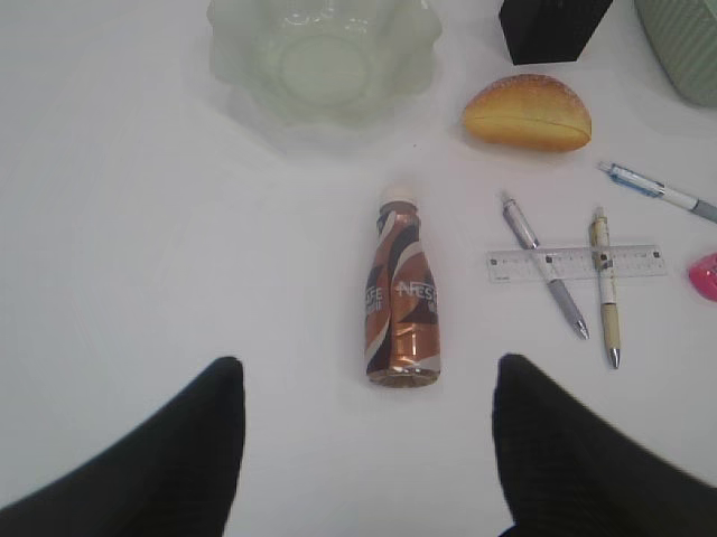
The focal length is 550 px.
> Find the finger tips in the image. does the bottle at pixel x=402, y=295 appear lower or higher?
Higher.
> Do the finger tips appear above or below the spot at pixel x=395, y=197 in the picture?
Below.
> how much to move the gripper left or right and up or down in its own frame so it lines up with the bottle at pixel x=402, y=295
Right: 1.1 in, then down: 4.2 in.
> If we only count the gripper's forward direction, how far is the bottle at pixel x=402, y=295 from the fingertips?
Roughly 10.7 in.
